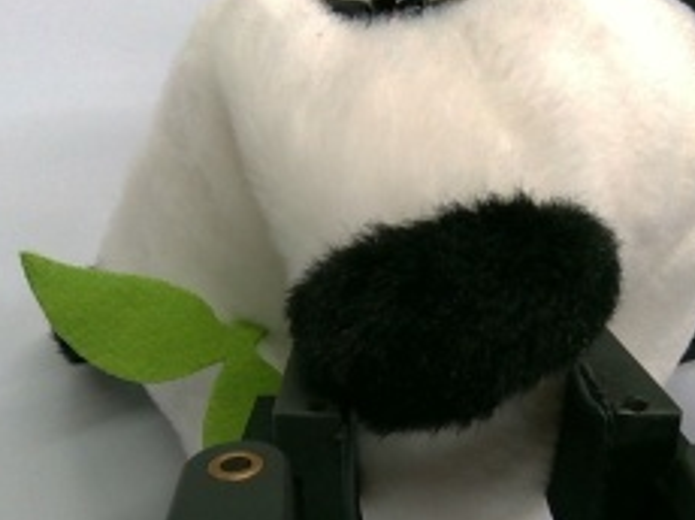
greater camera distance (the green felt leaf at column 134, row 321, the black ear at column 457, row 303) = green felt leaf
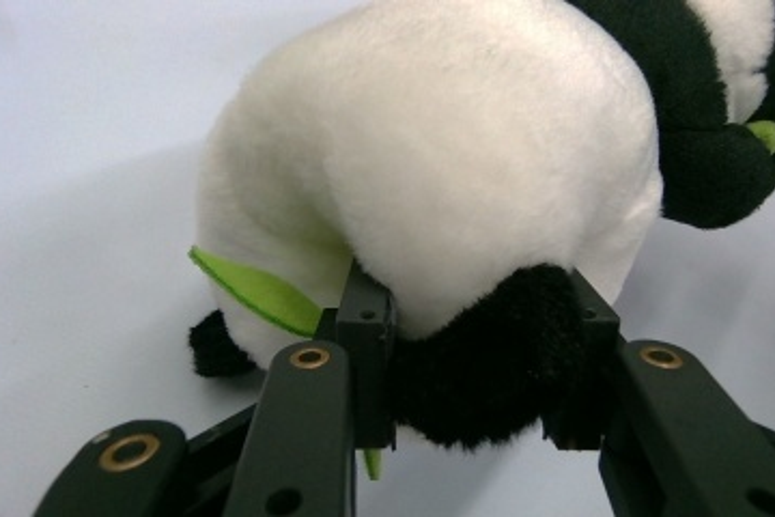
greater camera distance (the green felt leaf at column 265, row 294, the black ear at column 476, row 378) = green felt leaf
